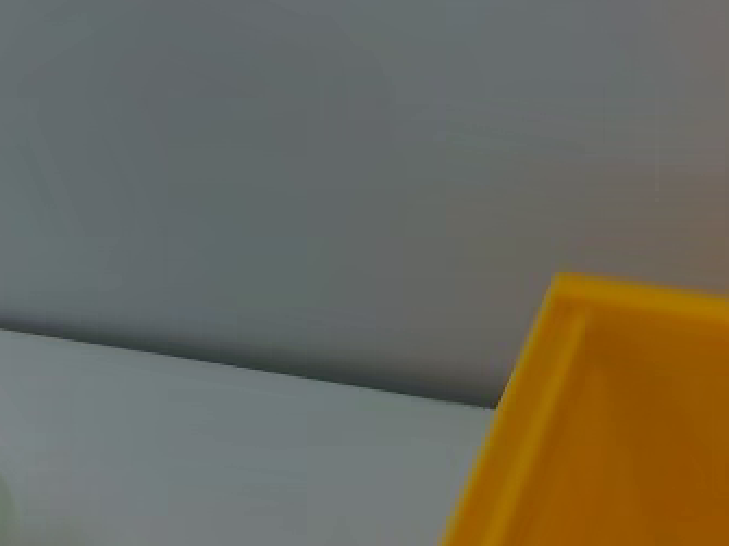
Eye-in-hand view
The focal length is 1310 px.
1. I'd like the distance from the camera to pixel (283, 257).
17.3 in.
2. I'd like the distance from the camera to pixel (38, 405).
19.8 in.
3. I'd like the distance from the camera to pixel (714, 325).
11.7 in.
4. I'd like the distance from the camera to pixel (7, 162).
17.8 in.
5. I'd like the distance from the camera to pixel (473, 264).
16.2 in.
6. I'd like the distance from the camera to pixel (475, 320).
17.1 in.
